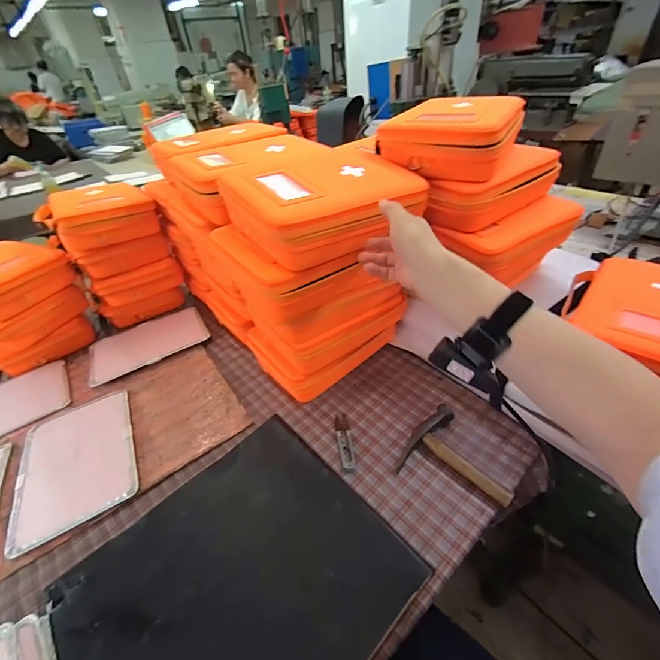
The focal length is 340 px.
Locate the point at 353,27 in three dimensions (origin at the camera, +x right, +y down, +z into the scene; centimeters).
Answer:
(14.2, -182.2, 201.9)

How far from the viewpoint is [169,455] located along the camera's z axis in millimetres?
539

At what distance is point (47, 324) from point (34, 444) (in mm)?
260

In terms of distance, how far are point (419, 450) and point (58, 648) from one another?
0.484 m

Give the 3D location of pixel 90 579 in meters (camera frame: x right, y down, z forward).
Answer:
(-0.295, 0.307, 0.413)

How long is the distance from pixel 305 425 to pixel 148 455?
0.256m

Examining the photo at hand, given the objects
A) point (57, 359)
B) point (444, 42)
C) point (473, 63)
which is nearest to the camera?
point (57, 359)

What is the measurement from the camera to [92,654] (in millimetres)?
356

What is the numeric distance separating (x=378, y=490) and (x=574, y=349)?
0.320 meters

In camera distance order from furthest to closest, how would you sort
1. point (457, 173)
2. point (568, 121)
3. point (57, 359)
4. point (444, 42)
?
point (568, 121) → point (444, 42) → point (57, 359) → point (457, 173)

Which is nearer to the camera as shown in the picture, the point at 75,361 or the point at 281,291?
the point at 281,291

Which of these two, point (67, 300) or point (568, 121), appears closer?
point (67, 300)

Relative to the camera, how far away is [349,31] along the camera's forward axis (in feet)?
6.689

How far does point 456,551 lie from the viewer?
0.413 meters

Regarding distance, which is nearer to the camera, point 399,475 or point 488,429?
point 399,475

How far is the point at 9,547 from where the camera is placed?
0.446 metres

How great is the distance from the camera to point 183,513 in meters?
0.466

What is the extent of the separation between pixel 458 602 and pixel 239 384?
0.883 meters

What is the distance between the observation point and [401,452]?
0.514 metres

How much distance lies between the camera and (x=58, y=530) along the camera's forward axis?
46.3 cm

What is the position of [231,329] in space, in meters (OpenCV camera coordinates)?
(-0.209, -0.002, 0.712)

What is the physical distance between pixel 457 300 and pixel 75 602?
0.550m

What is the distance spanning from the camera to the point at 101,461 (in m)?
0.531
